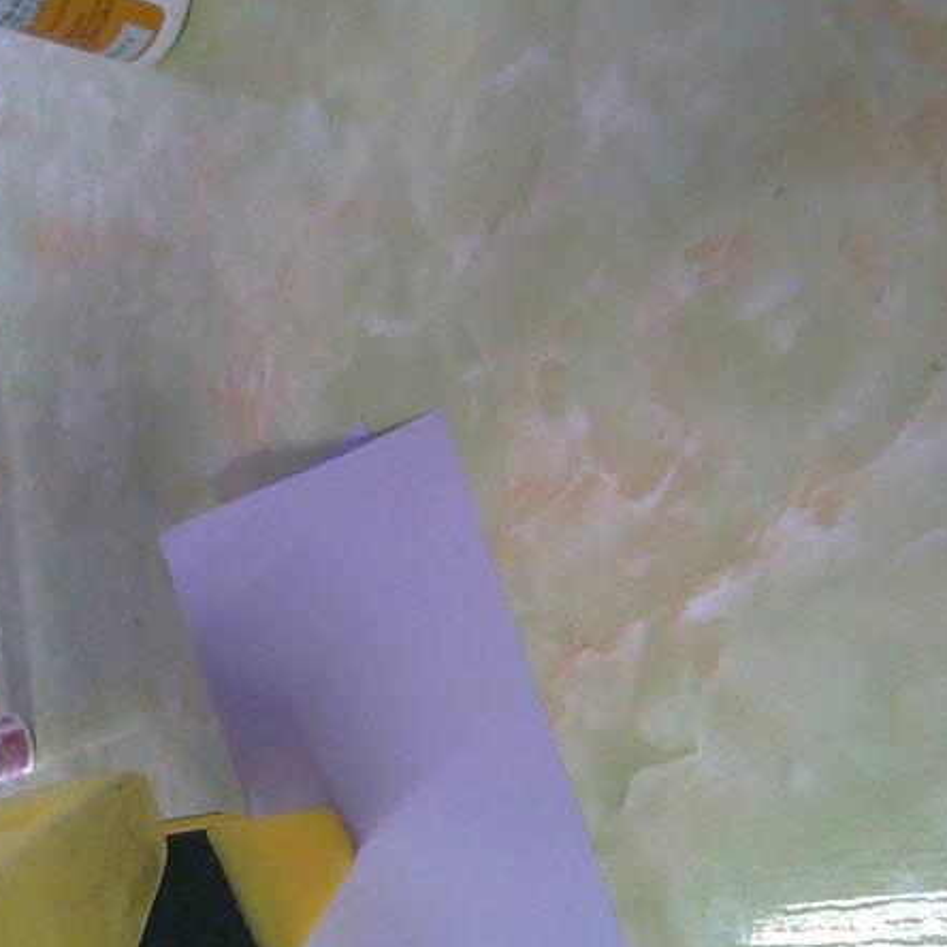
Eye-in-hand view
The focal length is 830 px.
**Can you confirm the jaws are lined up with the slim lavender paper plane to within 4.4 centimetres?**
No.

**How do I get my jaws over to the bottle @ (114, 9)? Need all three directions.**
Left: 12.7 centimetres, up: 9.4 centimetres and forward: 19.9 centimetres.

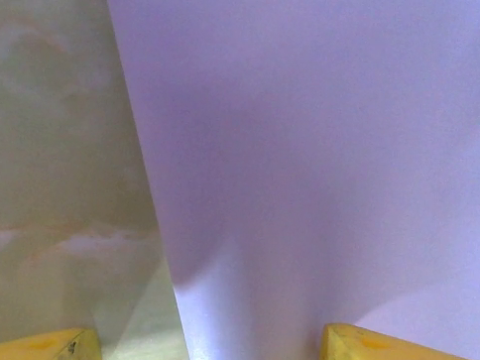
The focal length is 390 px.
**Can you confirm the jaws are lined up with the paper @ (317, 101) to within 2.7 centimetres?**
No.

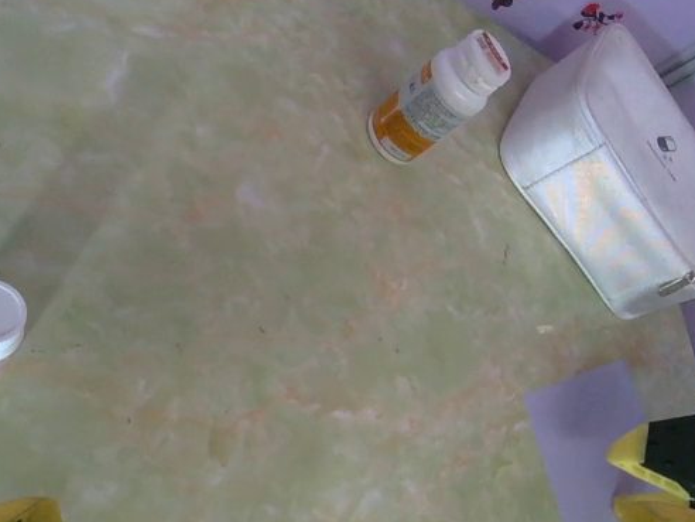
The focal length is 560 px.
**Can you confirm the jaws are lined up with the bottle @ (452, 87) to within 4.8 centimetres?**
No.

